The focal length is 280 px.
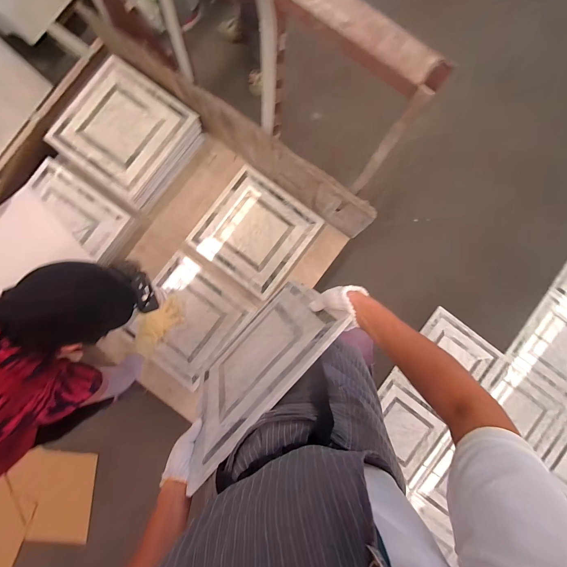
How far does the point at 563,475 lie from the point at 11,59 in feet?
9.971

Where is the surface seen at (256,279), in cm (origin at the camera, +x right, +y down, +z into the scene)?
(-10.8, -1.6, 111.9)

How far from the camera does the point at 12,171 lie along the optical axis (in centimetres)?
109.4

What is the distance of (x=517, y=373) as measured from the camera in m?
1.330

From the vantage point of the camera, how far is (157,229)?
1.188 meters

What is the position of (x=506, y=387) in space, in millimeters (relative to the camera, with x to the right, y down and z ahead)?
(1055, 493, 1327)

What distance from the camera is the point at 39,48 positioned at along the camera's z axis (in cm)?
131.9

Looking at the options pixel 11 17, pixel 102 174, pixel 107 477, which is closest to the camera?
pixel 102 174

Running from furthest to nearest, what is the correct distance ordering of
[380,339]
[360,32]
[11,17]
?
1. [11,17]
2. [360,32]
3. [380,339]

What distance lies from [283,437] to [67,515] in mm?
1851

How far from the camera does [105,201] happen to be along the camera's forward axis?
3.603 ft

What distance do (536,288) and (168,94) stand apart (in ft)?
6.027

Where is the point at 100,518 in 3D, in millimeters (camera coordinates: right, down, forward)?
(-1108, 1420, 1698)

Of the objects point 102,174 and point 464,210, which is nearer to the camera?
point 102,174

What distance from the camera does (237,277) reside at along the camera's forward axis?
44.37 inches

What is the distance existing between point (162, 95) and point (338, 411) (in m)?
1.233

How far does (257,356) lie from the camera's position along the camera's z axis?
62.3cm

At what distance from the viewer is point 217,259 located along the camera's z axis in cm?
113.0

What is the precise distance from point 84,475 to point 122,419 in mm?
336

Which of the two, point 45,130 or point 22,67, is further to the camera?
point 22,67

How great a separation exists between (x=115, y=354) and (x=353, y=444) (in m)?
1.057

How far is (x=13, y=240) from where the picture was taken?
1.086m

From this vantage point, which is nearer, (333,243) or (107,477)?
(333,243)
